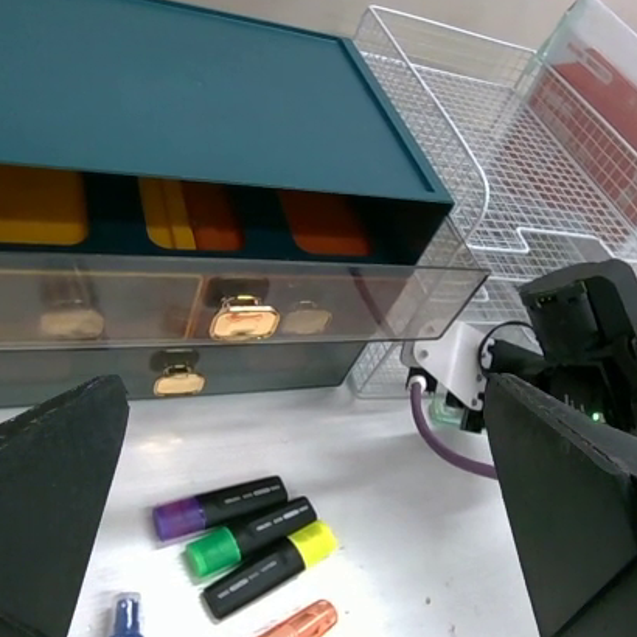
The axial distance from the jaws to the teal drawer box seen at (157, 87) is 28.8 cm.
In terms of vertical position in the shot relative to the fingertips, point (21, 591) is further down.
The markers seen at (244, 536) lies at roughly 44.5 cm from the camera.
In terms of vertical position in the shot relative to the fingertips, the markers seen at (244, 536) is further down.
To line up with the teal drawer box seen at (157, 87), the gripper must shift left.
